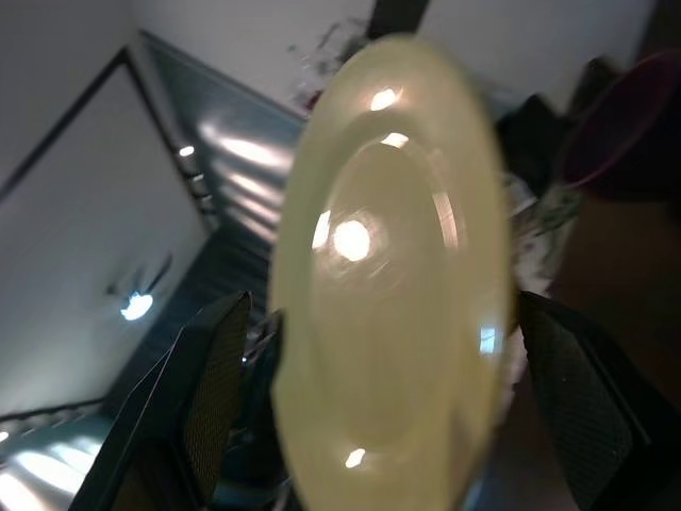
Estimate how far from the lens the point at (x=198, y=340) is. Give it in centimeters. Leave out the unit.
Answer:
9.1
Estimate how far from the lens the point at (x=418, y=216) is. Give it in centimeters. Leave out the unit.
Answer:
15.9
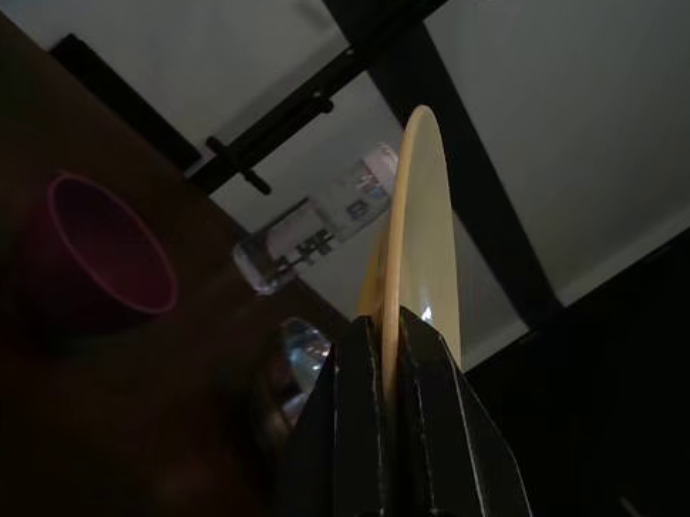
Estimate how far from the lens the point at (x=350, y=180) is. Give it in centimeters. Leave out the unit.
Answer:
67.7
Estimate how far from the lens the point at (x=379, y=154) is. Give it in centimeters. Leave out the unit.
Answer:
68.4
